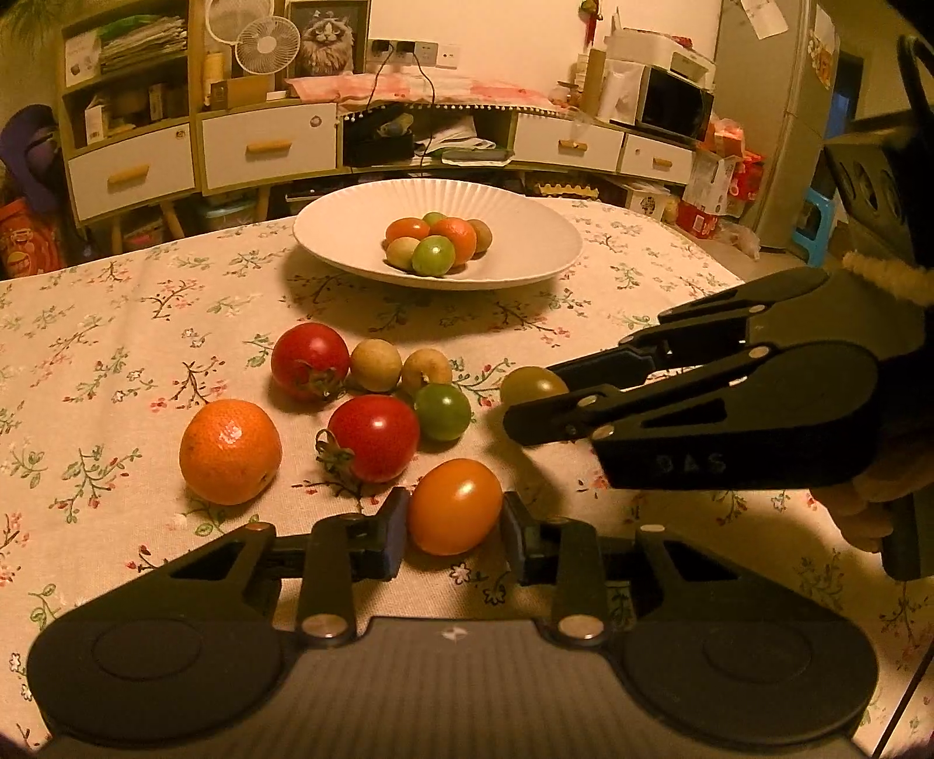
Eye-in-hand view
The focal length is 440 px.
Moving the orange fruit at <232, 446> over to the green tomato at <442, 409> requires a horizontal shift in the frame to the right.
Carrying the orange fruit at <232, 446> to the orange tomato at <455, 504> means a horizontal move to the right in the frame.
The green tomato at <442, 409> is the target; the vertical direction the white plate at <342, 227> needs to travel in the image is down.
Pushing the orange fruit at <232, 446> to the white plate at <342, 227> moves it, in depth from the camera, farther
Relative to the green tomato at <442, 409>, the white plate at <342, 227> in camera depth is farther.
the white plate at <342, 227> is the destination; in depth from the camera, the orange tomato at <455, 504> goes farther
